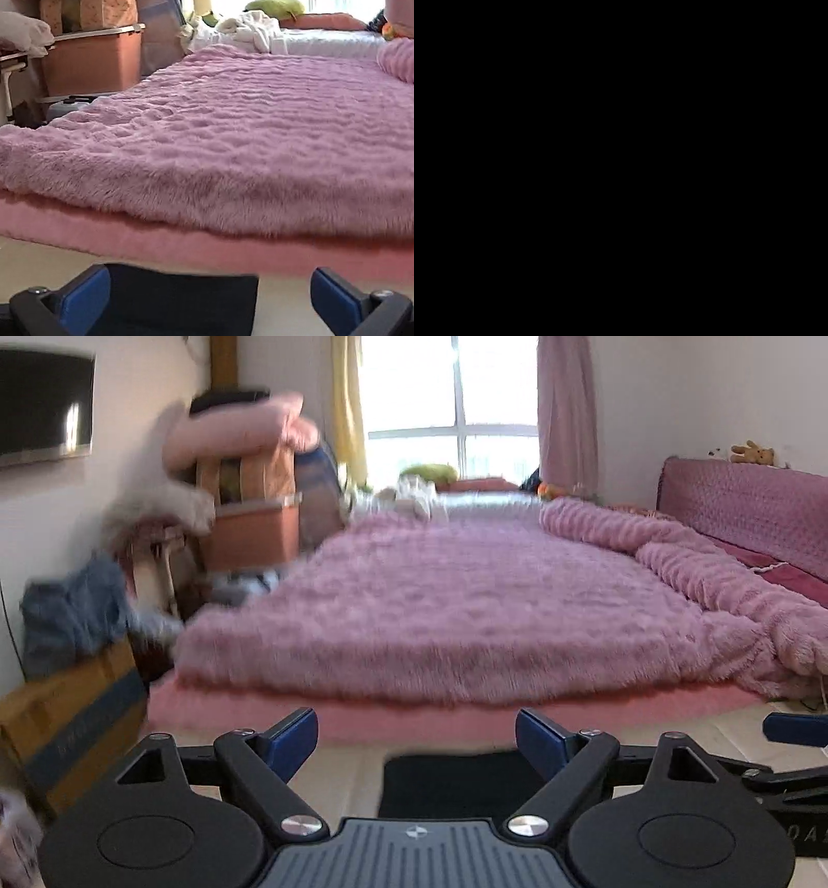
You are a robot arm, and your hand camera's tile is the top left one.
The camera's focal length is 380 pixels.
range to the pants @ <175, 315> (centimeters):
44
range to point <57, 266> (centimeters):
56
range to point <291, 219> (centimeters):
57
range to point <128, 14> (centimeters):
194
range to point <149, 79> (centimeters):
166
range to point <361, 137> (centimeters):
81
